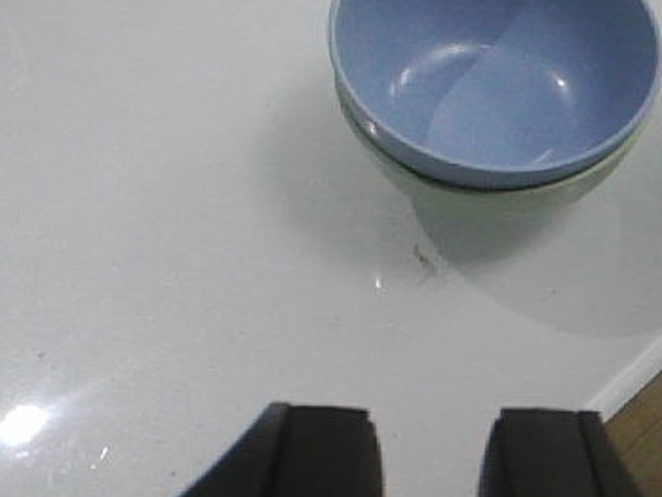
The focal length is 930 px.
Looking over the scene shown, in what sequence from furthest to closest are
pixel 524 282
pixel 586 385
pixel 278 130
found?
pixel 278 130
pixel 524 282
pixel 586 385

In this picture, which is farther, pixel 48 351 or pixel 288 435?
pixel 48 351

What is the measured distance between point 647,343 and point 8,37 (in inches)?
13.83

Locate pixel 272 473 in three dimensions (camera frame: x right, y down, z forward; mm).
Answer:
(-6, 23, 97)

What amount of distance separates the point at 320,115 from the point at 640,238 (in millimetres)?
161

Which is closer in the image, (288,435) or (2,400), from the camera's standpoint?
(288,435)

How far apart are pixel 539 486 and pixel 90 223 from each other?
365mm

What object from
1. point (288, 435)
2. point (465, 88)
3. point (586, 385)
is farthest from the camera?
point (465, 88)

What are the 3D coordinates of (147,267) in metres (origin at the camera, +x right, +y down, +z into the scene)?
(-0.079, 0.008, 0.417)

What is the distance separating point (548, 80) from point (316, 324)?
0.498 ft

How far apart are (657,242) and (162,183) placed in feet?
0.735

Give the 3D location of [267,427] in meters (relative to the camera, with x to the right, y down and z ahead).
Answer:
(-0.007, 0.020, 0.107)

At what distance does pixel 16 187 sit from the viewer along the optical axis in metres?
0.449

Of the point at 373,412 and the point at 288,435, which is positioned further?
the point at 373,412

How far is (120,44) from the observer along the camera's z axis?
48.9 centimetres

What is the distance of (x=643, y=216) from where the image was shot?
15.68 inches

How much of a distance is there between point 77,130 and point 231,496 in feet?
1.293

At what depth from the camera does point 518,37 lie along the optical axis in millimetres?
421

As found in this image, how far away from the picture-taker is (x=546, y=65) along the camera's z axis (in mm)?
417

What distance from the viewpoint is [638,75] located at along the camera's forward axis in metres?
0.369

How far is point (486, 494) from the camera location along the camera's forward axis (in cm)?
10.2

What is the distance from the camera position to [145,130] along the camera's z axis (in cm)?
45.8

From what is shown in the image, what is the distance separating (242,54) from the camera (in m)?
0.475
